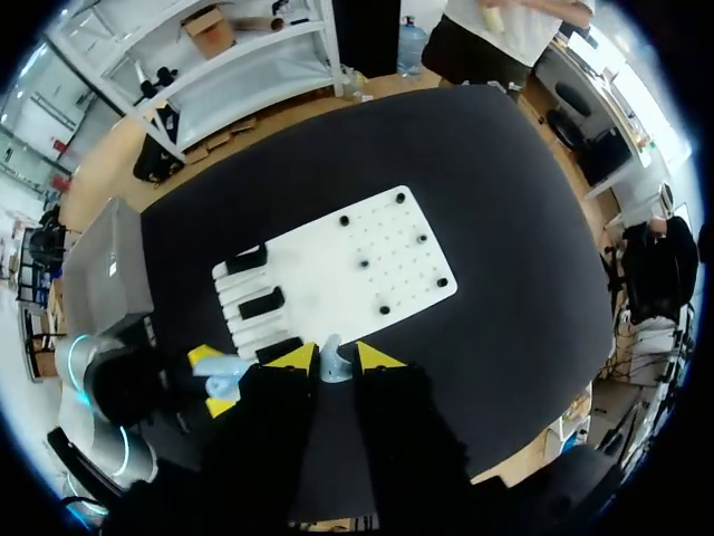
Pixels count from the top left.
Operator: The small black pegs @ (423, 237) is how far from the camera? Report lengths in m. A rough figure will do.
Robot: Along the camera's viewing axis, the small black pegs @ (423, 237) is 0.28m out.
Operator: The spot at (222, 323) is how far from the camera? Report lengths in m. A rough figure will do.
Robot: Along the camera's viewing axis, the spot at (222, 323) is 0.29m out.
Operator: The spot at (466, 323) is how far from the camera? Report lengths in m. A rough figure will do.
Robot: Along the camera's viewing axis, the spot at (466, 323) is 0.27m out.
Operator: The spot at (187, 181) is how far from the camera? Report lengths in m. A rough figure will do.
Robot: Along the camera's viewing axis, the spot at (187, 181) is 0.34m out.
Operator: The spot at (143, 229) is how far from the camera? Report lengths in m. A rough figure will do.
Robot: Along the camera's viewing axis, the spot at (143, 229) is 0.33m out.
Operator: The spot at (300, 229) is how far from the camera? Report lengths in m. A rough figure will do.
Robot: Along the camera's viewing axis, the spot at (300, 229) is 0.30m out.
